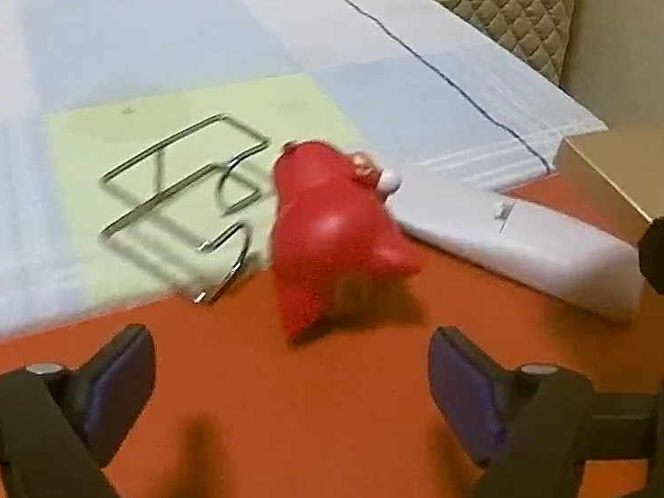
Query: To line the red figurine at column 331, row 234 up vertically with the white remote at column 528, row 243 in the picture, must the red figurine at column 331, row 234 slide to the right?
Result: yes
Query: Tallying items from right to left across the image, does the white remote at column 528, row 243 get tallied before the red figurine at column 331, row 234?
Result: yes
